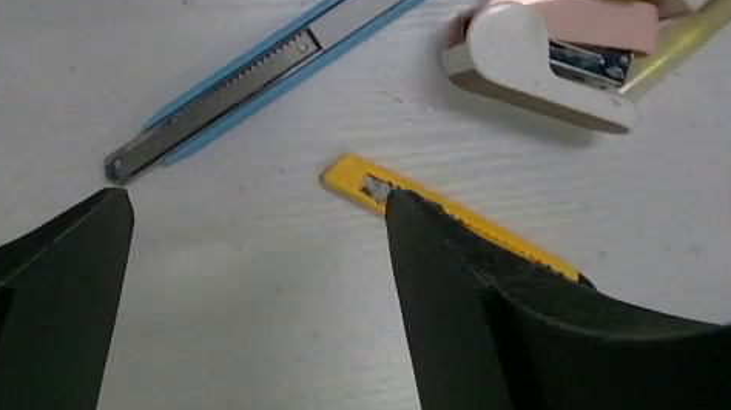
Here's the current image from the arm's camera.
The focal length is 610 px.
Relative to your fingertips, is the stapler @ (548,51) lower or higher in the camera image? higher
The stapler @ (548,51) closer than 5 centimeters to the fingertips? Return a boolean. false
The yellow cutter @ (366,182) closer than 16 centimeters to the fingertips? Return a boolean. true
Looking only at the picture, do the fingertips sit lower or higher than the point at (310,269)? higher
